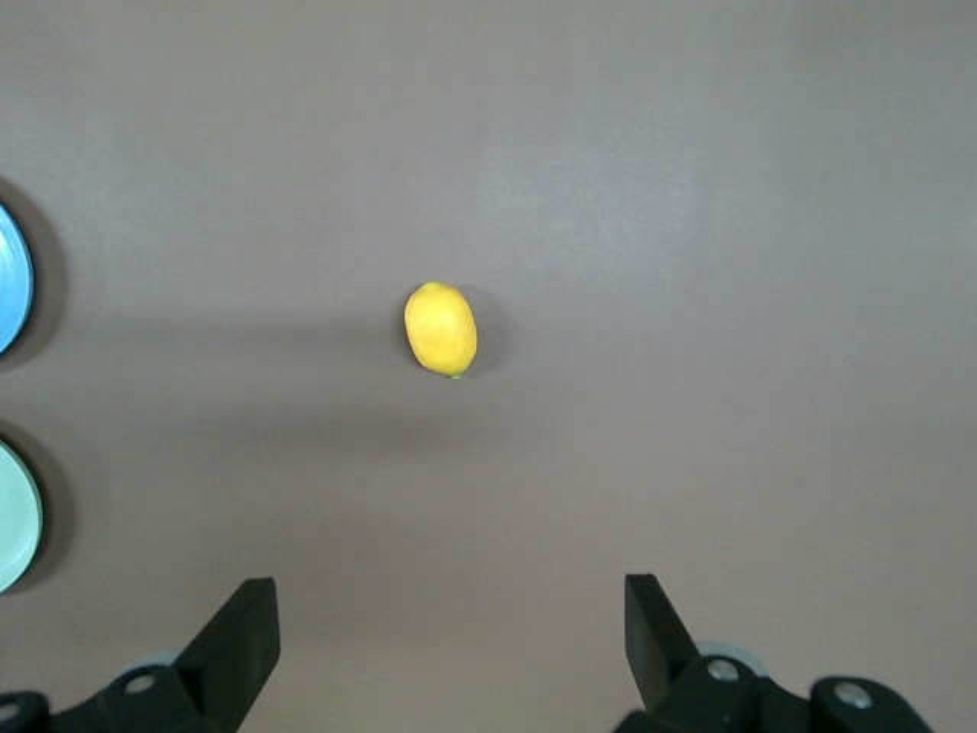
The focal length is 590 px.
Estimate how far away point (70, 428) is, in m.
0.585
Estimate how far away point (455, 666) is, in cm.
63.4
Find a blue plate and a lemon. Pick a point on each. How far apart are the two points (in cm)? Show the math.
Blue plate: pixel (16, 258), depth ≈ 53.9 cm
Lemon: pixel (438, 319), depth ≈ 51.6 cm
Difference across the image ≈ 39.6 cm
Depth difference = 53.9 − 51.6 = 2.3 cm
Total distance = √(difference across the image² + depth difference²) = √(39.6² + 2.3²) = 39.7 cm
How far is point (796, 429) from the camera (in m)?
0.588
